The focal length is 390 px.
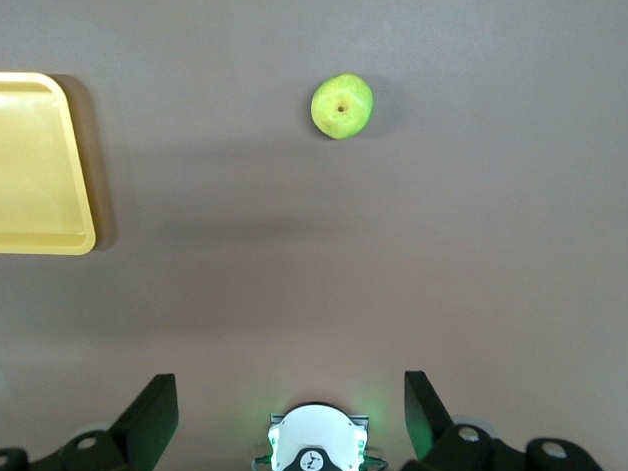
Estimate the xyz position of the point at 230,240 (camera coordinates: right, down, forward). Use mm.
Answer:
(-131, 8, 608)

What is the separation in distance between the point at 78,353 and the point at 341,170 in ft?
1.933

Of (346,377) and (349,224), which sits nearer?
(349,224)

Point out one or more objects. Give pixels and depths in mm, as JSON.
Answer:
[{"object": "apple", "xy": [342, 106], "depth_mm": 470}, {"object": "tray", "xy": [33, 167], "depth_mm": 584}]

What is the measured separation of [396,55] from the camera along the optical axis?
0.499m

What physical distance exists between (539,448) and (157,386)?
119 millimetres

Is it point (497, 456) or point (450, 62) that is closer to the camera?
point (497, 456)

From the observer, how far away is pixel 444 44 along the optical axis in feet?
1.609

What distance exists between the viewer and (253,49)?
0.509m

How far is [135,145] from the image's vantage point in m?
0.565

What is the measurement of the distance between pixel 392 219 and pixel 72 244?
19.60 inches

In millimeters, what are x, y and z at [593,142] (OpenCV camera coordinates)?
(379, -126, 518)

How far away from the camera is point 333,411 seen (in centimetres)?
70.4

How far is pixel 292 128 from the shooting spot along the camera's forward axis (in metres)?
0.542

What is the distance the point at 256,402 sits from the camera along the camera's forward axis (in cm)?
72.3

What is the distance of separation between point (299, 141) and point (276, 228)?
136 mm

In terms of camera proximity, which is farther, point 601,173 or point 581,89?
point 601,173

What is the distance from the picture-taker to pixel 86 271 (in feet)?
2.124
